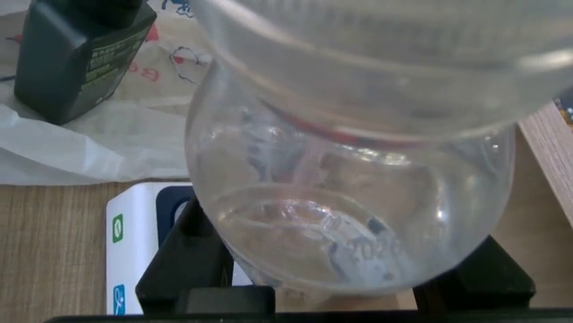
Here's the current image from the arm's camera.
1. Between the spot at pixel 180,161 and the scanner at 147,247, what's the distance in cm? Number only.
6.7
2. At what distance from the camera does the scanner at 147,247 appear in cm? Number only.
18.0
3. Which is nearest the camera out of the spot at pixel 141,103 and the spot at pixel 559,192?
spot at pixel 559,192
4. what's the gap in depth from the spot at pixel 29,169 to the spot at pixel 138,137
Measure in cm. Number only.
6.4
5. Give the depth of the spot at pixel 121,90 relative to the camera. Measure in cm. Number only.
26.1
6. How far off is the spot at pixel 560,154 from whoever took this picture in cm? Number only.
21.5
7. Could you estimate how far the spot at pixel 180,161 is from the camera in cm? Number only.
22.2
